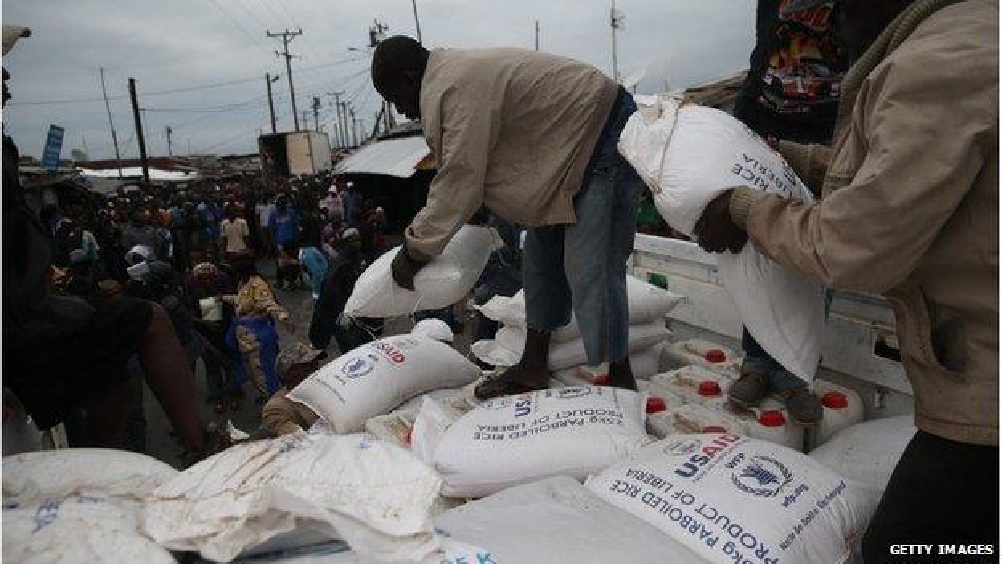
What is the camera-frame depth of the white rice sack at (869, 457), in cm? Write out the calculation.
Edges: (910, 414), (869, 487)
True size parallel to the image plane ~ 23.1 cm
Size in the image = sqrt((910 - 869)**2 + (487 - 414)**2) = 84 px
Focal length ~ 650 px
Distance = focal length * true size / size in the image = 650 * 23.1 / 84 = 178.8 cm
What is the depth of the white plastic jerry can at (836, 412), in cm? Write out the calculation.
Edges: (819, 379), (819, 444)
True size parallel to the image plane ~ 20.6 cm
Size in the image = 444 - 379 = 65 px
Distance = focal length * true size / size in the image = 650 * 20.6 / 65 = 206.0 cm
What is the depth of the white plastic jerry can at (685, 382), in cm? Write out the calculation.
Edges: (659, 373), (724, 399)
True size parallel to the image plane ~ 24.8 cm
Size in the image = sqrt((724 - 659)**2 + (399 - 373)**2) = 70 px
Distance = focal length * true size / size in the image = 650 * 24.8 / 70 = 230.3 cm
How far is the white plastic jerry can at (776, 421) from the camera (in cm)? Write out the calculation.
Edges: (751, 416), (805, 433)
True size parallel to the image plane ~ 17.2 cm
Size in the image = sqrt((805 - 751)**2 + (433 - 416)**2) = 57 px
Distance = focal length * true size / size in the image = 650 * 17.2 / 57 = 196.1 cm
